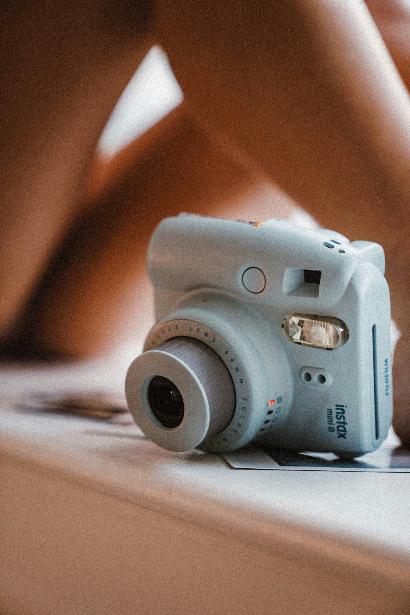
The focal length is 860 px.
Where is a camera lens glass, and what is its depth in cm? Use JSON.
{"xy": [166, 401], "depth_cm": 38.7}
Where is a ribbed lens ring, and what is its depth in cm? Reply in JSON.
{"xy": [206, 378], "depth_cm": 37.2}
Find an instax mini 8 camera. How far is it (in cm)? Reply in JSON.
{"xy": [263, 339], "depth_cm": 39.2}
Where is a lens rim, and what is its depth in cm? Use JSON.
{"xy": [187, 390], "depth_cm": 36.2}
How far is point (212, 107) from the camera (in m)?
0.499
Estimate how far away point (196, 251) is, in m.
0.406
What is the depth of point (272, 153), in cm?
47.4
